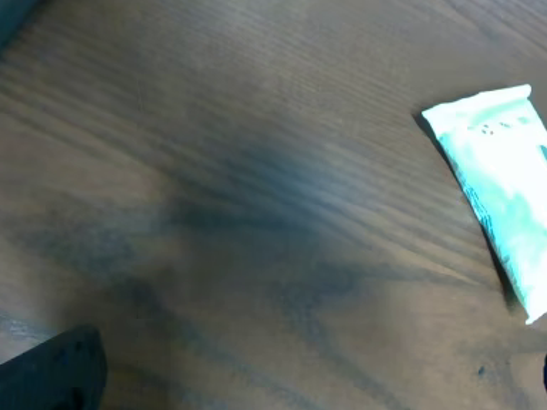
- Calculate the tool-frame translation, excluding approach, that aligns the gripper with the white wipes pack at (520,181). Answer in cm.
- Right 11 cm, then down 3 cm
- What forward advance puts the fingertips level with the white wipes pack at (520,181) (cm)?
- About 15 cm
